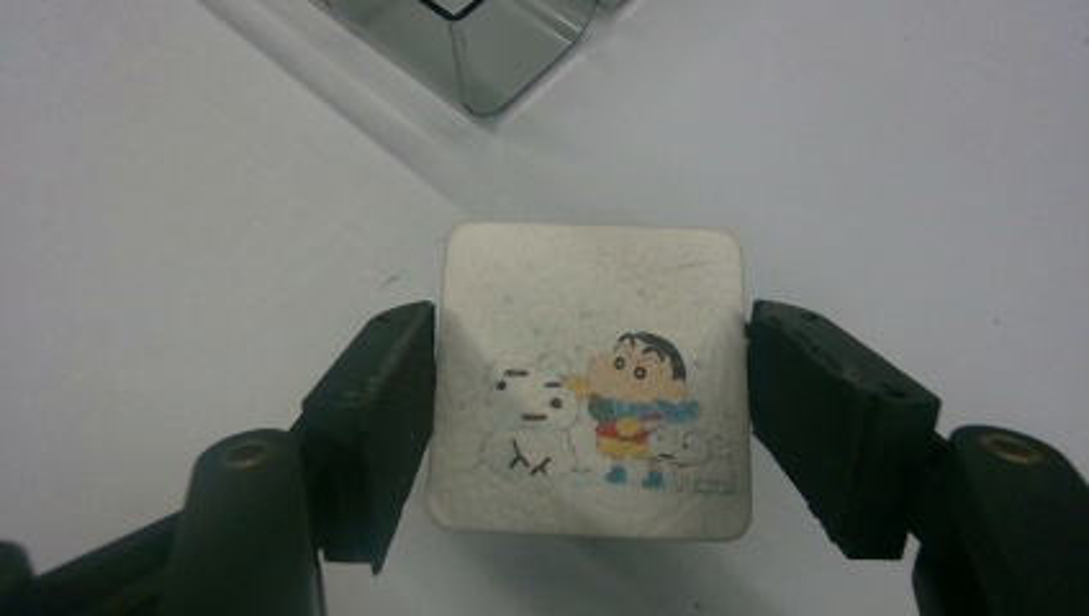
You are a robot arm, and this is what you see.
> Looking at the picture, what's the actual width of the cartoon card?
51 millimetres
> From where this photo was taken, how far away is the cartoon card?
91 millimetres
